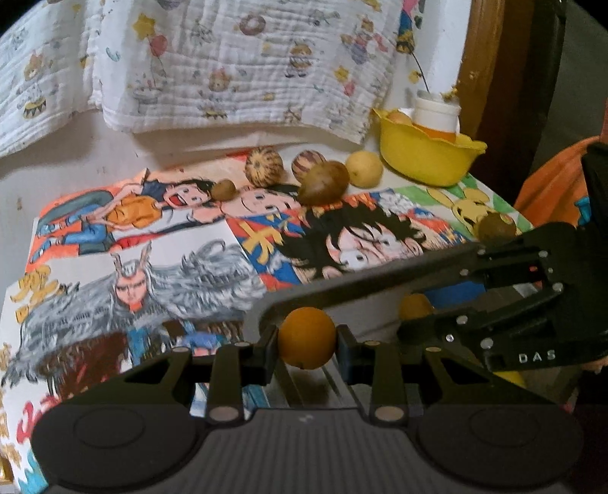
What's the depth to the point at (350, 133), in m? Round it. 0.46 m.
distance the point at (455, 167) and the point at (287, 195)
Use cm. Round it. 29 cm.
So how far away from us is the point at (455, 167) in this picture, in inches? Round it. 16 in.
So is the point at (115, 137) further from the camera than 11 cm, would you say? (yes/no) Yes.
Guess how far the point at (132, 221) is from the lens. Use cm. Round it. 27 cm.
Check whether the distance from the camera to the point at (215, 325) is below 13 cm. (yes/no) No.
